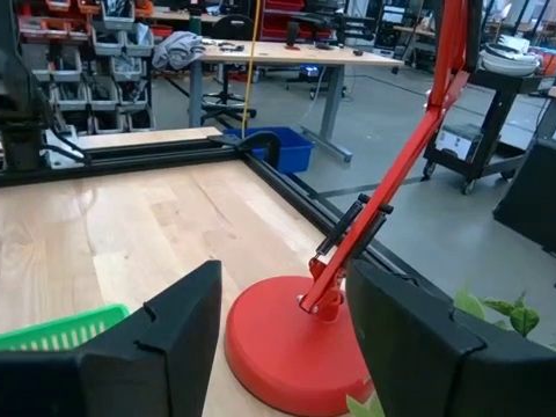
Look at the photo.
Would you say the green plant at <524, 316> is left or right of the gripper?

right

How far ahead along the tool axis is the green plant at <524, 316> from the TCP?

0.080m

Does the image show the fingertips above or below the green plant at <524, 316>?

above

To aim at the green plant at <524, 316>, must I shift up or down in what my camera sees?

down

